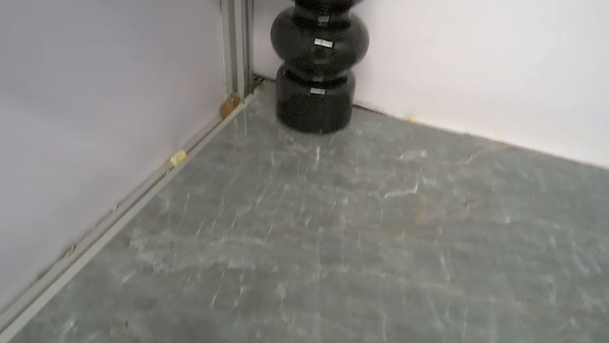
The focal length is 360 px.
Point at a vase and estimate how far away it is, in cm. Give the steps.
Location: (320, 38)
Endpoints: (273, 24), (367, 32)
Size in pixels = √((367 - 273)² + (32 - 24)²) = 94 px
Physical size ≈ 9.6 cm
Depth = focal length × physical size / size in pixels = 360 × 9.6 / 94 = 36.8 cm
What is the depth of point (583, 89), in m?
0.397
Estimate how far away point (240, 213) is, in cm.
30.2
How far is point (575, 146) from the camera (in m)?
0.427
